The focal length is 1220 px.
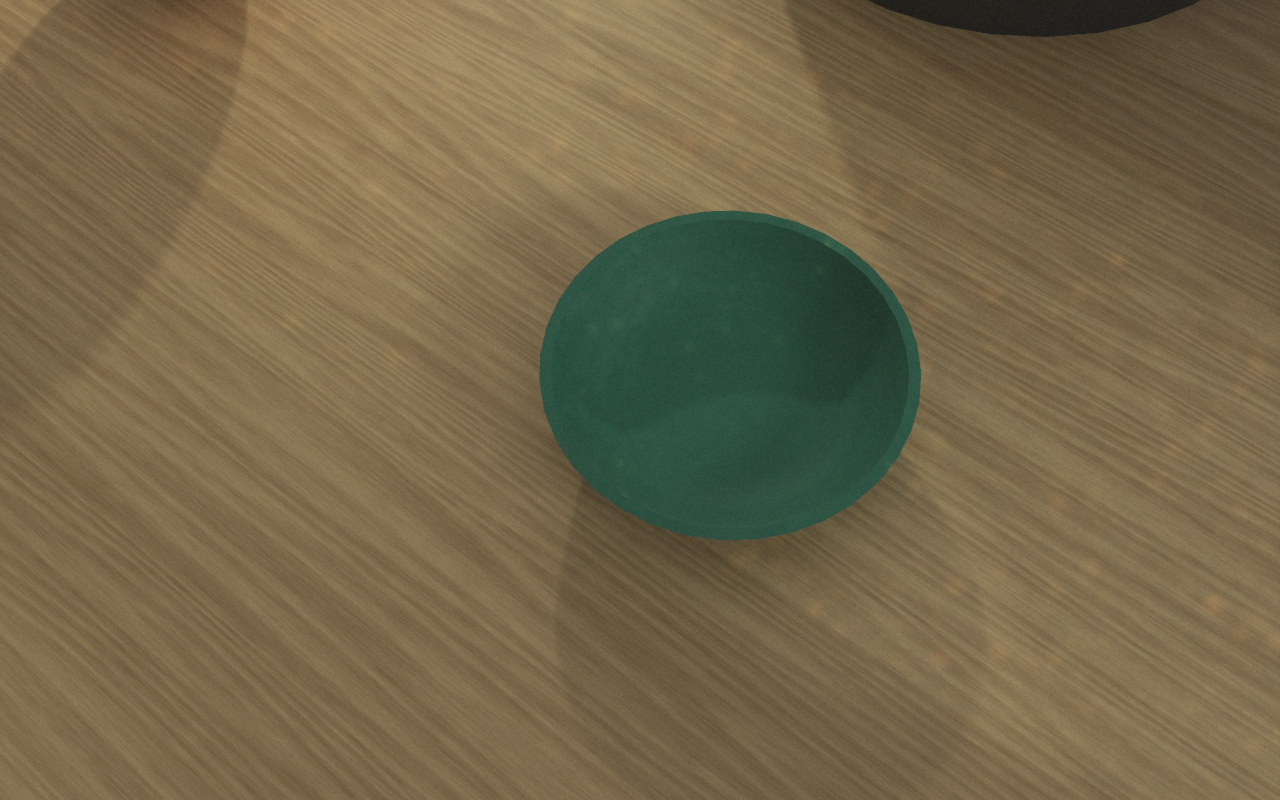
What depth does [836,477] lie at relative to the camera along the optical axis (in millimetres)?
301

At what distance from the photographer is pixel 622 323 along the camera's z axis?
0.33 meters

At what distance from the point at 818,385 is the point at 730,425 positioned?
0.03m

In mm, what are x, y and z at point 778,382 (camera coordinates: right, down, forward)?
(37, -5, 323)

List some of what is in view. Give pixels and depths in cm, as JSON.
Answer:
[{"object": "bowl", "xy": [730, 375], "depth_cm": 32.4}]

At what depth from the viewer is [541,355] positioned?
310mm

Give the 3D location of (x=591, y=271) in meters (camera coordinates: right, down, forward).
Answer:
(-0.013, -0.034, 0.322)

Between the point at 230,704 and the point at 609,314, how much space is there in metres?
0.14

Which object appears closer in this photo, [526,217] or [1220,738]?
[1220,738]

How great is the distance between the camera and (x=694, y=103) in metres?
0.38

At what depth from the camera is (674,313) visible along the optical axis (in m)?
0.33

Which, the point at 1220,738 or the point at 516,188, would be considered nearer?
the point at 1220,738

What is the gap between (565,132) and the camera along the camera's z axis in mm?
371

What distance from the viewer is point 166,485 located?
0.32 metres

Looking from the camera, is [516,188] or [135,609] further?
[516,188]

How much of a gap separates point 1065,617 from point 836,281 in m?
0.10

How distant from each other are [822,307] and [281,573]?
157 mm

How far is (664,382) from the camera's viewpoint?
0.32 m
